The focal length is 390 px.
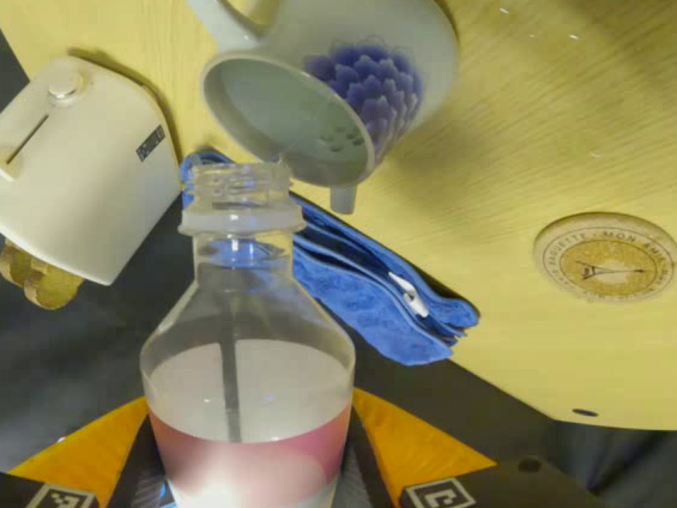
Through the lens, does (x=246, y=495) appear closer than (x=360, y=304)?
Yes

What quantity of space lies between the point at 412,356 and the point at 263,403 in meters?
0.384

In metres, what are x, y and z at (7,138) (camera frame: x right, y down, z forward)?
(-0.228, -0.094, 0.183)

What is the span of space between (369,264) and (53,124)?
11.61 inches

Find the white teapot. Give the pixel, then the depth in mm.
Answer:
(337, 52), 91 mm

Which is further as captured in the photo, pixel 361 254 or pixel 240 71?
pixel 361 254

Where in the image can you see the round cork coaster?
(605,256)

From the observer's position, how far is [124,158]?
24.7 centimetres

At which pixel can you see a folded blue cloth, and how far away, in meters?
[379, 279], 0.348 meters

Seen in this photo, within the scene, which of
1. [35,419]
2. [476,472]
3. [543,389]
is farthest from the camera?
[543,389]

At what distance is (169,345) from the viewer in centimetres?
9.3

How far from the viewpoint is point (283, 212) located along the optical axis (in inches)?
3.87

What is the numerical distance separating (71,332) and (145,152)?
0.284m

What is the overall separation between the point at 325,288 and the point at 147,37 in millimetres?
309

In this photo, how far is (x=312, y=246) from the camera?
33.1 cm

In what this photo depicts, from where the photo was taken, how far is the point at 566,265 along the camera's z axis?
0.237 m

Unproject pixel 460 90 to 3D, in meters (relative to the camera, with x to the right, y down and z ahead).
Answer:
(0.061, -0.082, 0.156)

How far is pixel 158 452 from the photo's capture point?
10.1cm

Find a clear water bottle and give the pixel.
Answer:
(247, 358)

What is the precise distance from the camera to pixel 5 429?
0.305 metres

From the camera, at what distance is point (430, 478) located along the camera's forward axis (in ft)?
0.272

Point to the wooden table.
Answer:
[588, 70]
